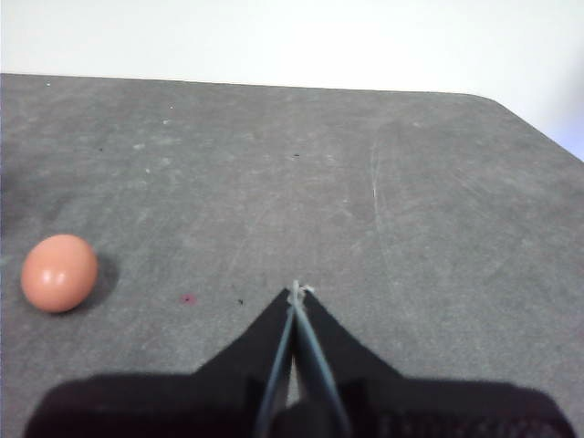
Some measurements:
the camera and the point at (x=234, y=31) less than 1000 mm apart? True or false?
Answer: True
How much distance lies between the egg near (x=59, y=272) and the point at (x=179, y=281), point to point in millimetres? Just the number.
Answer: 77
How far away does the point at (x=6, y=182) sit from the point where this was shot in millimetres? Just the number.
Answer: 398
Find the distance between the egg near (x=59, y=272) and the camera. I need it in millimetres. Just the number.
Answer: 256
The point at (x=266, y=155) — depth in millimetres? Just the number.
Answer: 492
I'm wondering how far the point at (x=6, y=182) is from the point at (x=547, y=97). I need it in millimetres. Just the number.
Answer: 859
